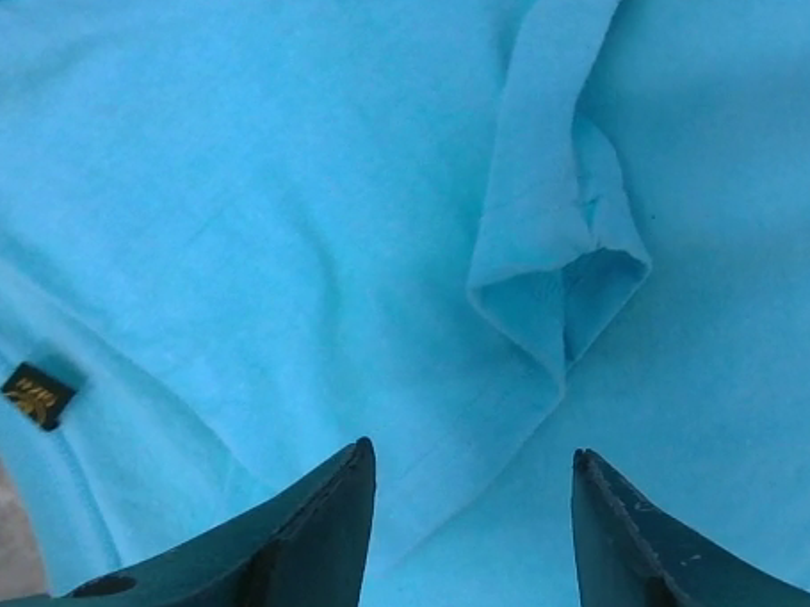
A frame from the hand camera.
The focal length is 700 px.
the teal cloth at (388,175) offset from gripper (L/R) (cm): left: 2.5
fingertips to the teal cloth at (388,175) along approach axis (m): 0.079
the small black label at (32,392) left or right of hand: left
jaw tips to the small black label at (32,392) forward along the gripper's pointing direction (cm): 3.9
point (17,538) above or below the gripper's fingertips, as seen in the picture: below
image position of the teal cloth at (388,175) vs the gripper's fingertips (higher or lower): higher
